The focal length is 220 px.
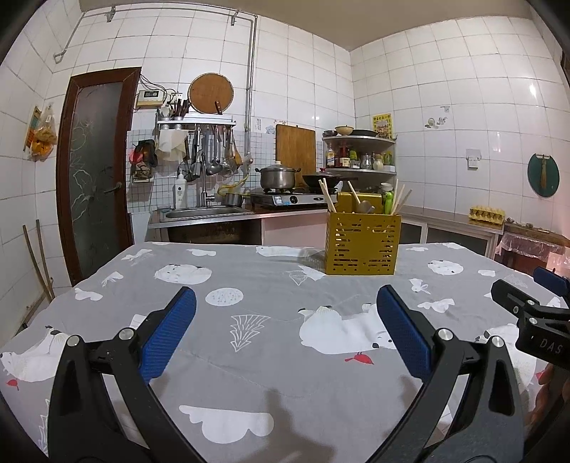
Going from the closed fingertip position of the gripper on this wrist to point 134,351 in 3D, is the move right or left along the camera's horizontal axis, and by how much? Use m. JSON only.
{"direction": "left", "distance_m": 0.053}

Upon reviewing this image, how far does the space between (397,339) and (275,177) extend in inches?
56.39

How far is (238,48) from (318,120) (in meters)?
1.073

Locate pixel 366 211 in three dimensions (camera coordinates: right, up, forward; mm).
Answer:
(170, 32, 435)

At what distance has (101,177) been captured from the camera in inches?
44.97

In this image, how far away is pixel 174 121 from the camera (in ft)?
4.143

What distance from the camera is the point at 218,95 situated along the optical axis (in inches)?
57.28

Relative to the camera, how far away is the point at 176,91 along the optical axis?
1292 millimetres

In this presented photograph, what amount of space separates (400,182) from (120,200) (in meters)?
2.446

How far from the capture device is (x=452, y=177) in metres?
1.469

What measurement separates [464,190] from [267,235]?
1.664 m

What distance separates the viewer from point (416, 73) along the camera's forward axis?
4.884ft

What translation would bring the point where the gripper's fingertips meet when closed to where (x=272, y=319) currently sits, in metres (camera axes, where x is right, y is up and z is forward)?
(-0.017, -0.093, 0.154)

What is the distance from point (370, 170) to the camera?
190.2cm

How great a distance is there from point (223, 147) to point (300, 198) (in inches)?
28.33

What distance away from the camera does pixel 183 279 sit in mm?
383

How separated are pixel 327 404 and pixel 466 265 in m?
0.533

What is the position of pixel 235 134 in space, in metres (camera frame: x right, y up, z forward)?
(-0.391, 0.736, 1.616)

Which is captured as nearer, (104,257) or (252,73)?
(104,257)

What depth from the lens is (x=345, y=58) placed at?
2.093 meters

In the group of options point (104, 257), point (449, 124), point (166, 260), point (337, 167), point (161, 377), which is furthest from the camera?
point (337, 167)

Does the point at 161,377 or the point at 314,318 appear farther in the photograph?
the point at 314,318

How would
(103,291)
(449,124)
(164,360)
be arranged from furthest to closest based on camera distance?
(449,124)
(103,291)
(164,360)

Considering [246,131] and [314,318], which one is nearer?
[314,318]

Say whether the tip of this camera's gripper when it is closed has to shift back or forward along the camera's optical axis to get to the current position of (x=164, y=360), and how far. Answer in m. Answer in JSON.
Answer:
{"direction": "back", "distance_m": 0.063}

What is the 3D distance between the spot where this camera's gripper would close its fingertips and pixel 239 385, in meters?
0.130

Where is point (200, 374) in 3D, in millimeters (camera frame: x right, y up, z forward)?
(-86, -149, 175)
